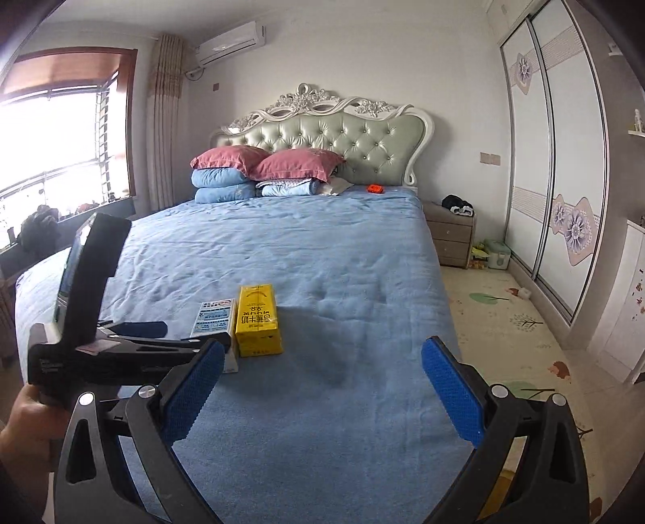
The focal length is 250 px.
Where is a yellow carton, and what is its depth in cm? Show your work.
Position in the image: (258, 323)
Endpoints: (235, 324), (278, 317)
Apparent size = √((278 - 235)² + (324 - 317)²) = 44 px
True size ≈ 5.1 cm
Depth = focal length × true size / apparent size = 250 × 5.1 / 44 = 29.0 cm
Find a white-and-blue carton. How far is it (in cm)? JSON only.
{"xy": [214, 319], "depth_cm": 28.3}
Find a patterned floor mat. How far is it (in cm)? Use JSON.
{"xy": [504, 315], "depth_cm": 110.7}
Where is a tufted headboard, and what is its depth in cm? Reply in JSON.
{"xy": [323, 133], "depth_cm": 184.1}
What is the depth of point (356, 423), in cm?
19.4
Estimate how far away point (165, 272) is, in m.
0.54
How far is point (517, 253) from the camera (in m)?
1.51
